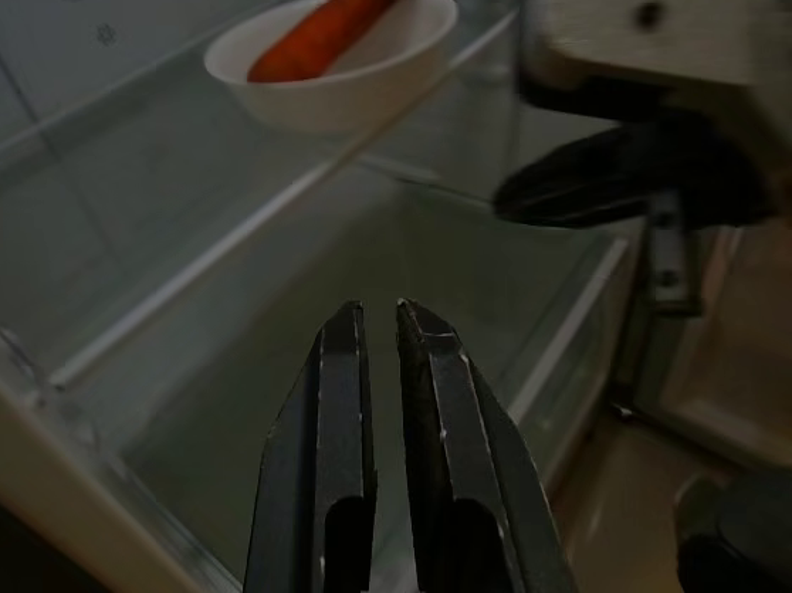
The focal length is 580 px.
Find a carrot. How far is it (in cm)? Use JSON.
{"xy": [327, 33], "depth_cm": 33.4}
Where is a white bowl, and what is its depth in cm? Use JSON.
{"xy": [418, 24], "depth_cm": 36.1}
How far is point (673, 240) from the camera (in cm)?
18.1
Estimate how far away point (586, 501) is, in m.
0.644
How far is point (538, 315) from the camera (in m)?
0.495
